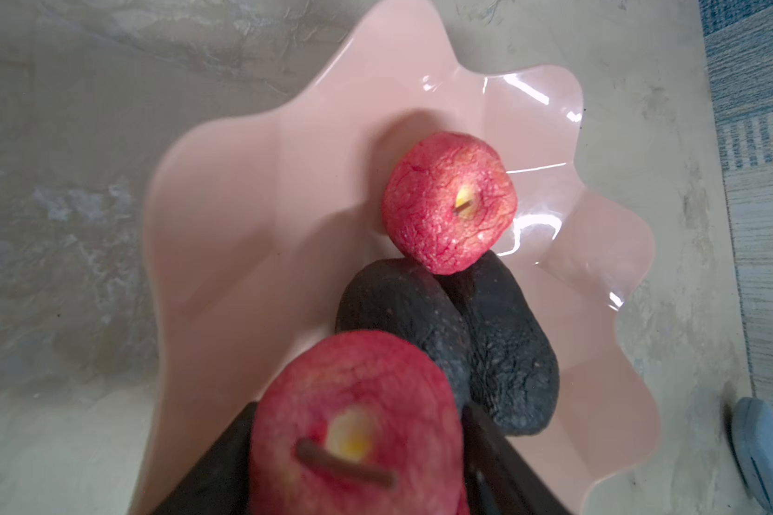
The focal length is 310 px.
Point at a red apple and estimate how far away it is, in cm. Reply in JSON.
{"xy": [356, 452], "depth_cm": 6.6}
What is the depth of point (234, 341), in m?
0.10
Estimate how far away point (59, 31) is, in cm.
11.9
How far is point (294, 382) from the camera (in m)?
0.07
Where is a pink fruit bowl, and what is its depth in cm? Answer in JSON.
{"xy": [263, 227], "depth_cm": 11.2}
